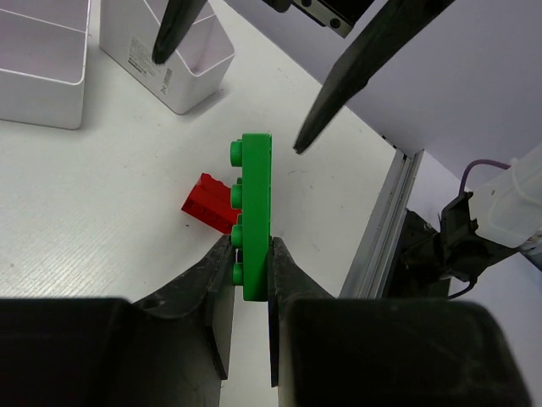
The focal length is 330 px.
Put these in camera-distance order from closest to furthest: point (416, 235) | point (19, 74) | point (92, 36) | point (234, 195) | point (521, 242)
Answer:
point (234, 195) → point (19, 74) → point (521, 242) → point (92, 36) → point (416, 235)

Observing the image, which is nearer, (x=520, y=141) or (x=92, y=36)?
(x=92, y=36)

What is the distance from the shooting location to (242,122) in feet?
1.594

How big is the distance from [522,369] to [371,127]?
485 millimetres

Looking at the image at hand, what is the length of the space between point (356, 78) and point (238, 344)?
28.5 cm

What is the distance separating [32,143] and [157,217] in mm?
145

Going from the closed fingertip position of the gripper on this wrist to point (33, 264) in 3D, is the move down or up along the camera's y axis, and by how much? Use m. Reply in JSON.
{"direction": "down", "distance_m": 0.034}

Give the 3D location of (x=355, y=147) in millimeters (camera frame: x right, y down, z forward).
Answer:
(159, -103, 585)

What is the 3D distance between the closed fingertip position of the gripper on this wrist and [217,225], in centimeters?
23.8

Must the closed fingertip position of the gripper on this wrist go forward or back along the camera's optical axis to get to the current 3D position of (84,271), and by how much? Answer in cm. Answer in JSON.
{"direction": "forward", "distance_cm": 15.5}

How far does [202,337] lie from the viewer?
0.227ft

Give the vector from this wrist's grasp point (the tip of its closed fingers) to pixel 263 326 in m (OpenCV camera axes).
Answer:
(0.004, 0.113, 0.211)

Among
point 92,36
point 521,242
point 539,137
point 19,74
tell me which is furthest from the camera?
point 539,137

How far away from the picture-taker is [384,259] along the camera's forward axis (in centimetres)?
48.4

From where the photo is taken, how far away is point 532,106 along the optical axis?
1.800 feet

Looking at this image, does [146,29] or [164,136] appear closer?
[146,29]

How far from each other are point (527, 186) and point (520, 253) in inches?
18.05

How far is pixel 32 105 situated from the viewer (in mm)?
319

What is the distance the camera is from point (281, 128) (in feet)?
1.702

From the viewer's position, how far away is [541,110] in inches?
21.58

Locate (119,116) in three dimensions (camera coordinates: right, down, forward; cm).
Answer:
(-17.4, -10.8, 39.6)

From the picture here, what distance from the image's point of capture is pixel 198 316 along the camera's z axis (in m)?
0.067

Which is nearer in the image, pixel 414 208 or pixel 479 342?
pixel 479 342

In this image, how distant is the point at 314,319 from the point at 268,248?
3.61 inches

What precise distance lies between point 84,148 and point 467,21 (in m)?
0.584

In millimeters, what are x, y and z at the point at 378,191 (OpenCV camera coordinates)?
(193, -26, 560)

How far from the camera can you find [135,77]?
0.429 m
